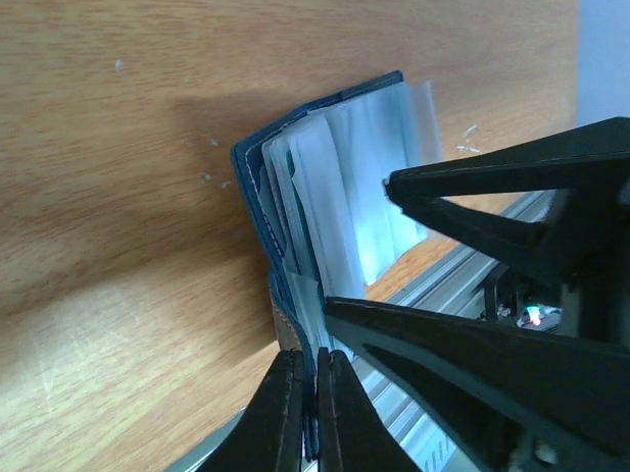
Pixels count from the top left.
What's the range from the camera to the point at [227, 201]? The point at [227, 201] lies at roughly 157 mm from the camera.
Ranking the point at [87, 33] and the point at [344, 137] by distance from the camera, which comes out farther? Between the point at [87, 33] and the point at [344, 137], the one lying at greater depth is the point at [344, 137].
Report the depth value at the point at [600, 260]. The depth of the point at [600, 260] is 142 mm.
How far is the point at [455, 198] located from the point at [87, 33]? Straight-line distance, the point at [455, 198] to the point at [87, 33]: 262 mm.
